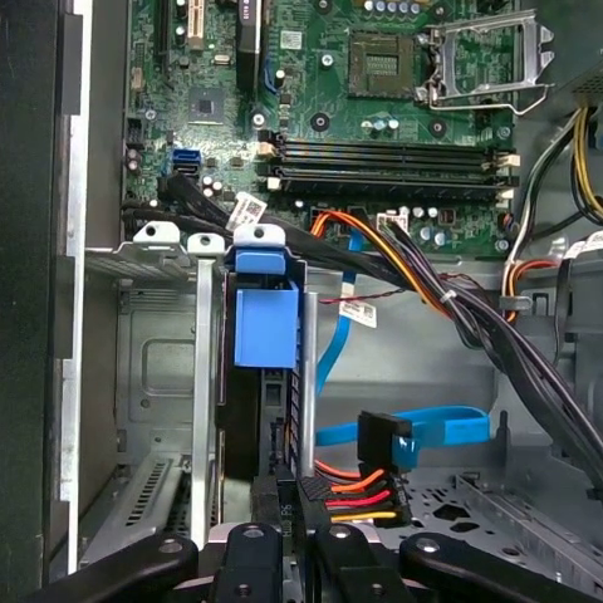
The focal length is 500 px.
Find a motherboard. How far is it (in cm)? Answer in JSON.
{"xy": [290, 103], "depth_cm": 31.2}
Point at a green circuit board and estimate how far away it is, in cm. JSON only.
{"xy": [329, 44], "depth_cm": 31.4}
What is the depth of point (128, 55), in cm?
30.7
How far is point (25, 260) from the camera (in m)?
0.149
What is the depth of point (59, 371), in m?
0.154
